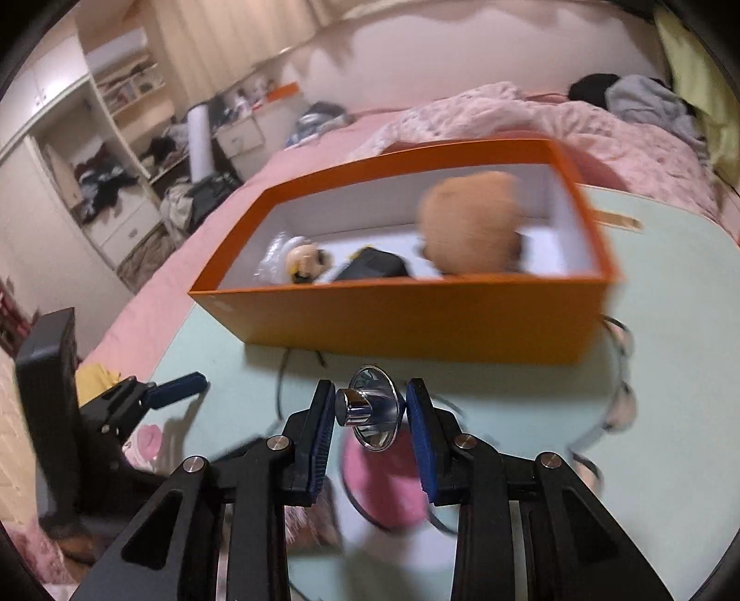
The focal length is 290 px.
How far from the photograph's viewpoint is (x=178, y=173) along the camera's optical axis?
1.542m

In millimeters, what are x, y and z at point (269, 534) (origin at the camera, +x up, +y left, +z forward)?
(-48, 21, 41)

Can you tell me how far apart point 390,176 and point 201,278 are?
6.24 inches

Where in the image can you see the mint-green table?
(671, 370)

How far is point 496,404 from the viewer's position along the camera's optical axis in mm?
127

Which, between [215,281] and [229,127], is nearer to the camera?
[215,281]

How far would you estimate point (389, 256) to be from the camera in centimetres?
17.9

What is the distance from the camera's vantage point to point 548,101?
0.760 metres

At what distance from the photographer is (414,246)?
8.64 inches

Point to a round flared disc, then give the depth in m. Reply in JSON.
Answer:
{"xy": [370, 408], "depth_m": 0.110}

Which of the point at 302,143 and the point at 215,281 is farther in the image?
the point at 302,143

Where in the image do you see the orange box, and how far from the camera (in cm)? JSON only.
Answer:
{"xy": [416, 319], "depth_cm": 12.7}

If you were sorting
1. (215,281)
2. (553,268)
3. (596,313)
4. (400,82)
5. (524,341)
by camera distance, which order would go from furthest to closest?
(400,82), (215,281), (553,268), (524,341), (596,313)

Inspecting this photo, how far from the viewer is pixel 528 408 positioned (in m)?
0.120

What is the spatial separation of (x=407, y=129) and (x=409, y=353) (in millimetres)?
853

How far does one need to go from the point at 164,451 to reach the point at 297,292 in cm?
20.0

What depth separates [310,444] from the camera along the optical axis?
0.244ft

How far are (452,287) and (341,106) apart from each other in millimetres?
1621

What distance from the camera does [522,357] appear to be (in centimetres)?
13.0

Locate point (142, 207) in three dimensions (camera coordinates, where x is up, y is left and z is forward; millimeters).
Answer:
(662, 1558, 1420)
